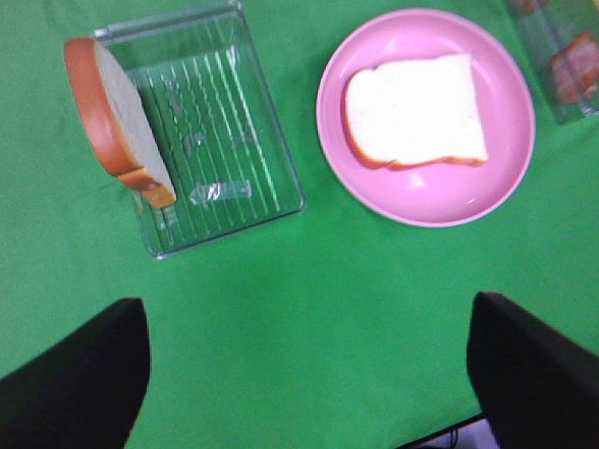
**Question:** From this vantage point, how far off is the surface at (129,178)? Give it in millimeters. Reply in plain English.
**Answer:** The camera sees the surface at (129,178) at a depth of 355 millimeters.

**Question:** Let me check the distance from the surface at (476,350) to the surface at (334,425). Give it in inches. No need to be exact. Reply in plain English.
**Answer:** The distance from the surface at (476,350) to the surface at (334,425) is 14 inches.

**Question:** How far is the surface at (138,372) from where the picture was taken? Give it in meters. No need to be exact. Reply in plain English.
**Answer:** From where the picture was taken, the surface at (138,372) is about 0.11 meters away.

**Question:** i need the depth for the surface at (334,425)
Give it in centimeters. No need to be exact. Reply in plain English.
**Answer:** Looking through the camera, the surface at (334,425) is about 44 centimeters away.

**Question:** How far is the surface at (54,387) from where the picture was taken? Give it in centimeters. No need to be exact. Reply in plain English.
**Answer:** The surface at (54,387) has a depth from the camera of 8 centimeters.

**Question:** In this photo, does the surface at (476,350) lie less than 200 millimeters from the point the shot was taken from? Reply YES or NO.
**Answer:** YES

